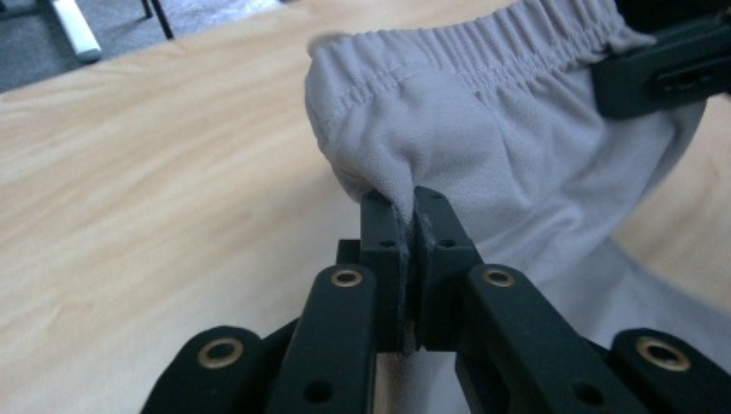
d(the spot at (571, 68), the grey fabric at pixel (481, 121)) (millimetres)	50
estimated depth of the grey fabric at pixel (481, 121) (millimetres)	116
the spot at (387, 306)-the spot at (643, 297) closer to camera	spot at (387, 306)
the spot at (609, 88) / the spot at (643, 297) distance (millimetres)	147
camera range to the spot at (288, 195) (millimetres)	237
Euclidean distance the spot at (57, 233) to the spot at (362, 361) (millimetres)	238
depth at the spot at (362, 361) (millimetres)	53
